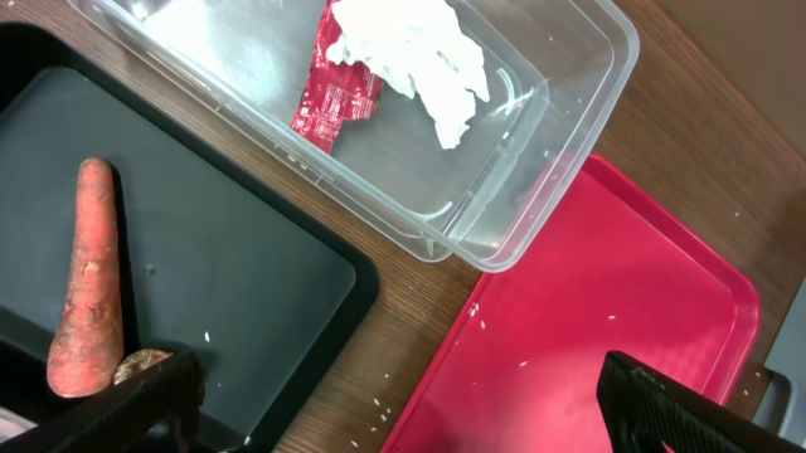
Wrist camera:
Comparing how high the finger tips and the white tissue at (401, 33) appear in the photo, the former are lower.
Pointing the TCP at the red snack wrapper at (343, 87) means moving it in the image up.
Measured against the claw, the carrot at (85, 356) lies left.
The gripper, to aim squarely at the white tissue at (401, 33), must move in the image up.
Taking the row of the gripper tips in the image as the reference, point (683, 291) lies above it.
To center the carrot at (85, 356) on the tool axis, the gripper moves 187 mm to the left and 101 mm down.
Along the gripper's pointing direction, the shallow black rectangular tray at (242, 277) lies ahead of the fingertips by 177 mm.
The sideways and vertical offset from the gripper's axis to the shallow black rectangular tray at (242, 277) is 116 mm to the left and 89 mm down.
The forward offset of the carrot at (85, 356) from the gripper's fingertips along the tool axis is 109 mm.
